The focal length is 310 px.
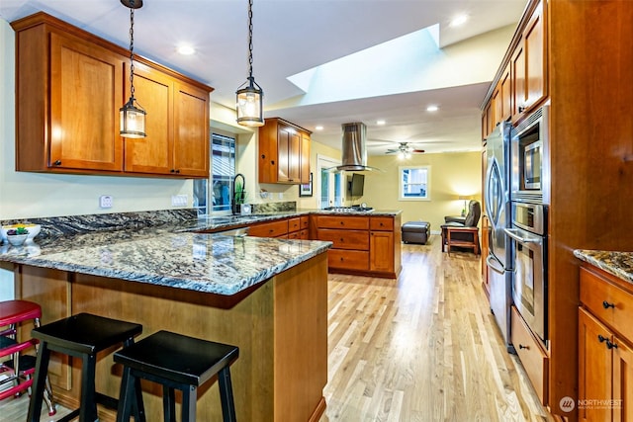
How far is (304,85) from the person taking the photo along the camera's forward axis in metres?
3.79

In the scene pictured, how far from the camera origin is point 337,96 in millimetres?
3793

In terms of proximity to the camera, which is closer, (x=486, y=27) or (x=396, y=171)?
(x=486, y=27)

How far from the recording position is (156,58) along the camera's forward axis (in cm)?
265

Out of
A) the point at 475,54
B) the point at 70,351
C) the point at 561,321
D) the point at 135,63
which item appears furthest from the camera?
the point at 475,54

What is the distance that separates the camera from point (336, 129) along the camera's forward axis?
5.64 m

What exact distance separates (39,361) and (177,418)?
0.65 meters

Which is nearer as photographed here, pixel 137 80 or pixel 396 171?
pixel 137 80

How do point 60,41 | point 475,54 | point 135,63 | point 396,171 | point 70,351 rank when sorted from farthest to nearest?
point 396,171 → point 475,54 → point 135,63 → point 60,41 → point 70,351

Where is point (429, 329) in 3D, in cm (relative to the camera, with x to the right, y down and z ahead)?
(100, 104, 274)

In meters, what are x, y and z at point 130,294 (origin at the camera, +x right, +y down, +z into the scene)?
(-0.90, 0.40, 1.50)

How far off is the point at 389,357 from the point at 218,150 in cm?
336

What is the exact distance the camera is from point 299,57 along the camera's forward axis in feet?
9.20

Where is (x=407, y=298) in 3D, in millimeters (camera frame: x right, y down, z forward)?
(1039, 1000, 3543)

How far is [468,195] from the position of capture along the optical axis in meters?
8.64

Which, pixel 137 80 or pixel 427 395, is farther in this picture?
pixel 137 80

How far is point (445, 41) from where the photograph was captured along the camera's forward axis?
3.01 metres

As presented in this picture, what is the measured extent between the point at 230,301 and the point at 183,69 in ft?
8.20

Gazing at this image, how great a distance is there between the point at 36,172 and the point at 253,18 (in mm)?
1799

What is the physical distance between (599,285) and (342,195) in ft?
24.0

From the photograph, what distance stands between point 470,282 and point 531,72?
3039mm

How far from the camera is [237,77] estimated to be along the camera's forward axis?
3125 mm

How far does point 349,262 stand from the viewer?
4531 mm
